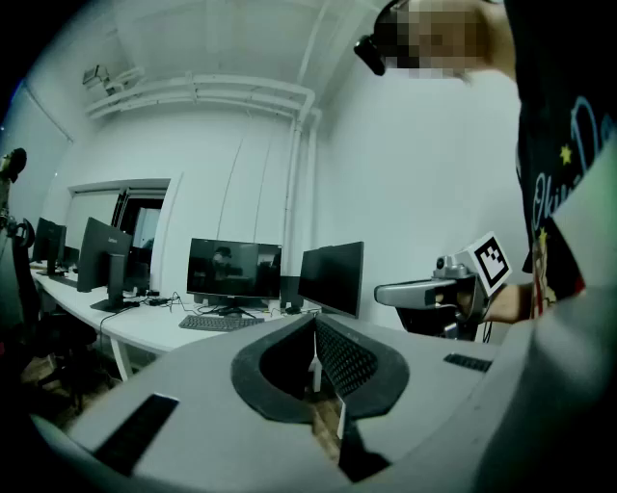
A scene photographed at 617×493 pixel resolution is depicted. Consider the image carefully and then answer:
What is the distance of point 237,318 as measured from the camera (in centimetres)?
71.2

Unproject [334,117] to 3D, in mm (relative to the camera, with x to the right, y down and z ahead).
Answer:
(312, -1713, 1584)

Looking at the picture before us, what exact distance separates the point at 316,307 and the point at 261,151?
1588 millimetres

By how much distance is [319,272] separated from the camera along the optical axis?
824 mm

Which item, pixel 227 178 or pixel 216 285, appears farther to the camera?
pixel 227 178

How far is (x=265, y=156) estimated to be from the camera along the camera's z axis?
4.312ft

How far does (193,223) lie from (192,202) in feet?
0.651

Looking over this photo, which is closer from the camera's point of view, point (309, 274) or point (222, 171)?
point (309, 274)

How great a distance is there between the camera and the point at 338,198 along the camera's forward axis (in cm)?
128.1

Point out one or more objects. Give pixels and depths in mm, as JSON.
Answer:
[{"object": "keyboard", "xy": [221, 324], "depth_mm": 601}]

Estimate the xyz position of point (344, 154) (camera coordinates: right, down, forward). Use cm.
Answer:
(33.4, -89.3, 128.6)

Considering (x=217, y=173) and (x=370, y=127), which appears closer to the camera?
(x=370, y=127)

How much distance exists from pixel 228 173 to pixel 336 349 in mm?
1528

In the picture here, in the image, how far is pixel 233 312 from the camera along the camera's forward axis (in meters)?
0.790

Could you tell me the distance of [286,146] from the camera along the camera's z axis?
141.1 cm

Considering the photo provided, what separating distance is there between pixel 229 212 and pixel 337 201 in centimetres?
95.5

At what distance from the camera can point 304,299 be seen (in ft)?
3.602

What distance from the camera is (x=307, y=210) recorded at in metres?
1.273
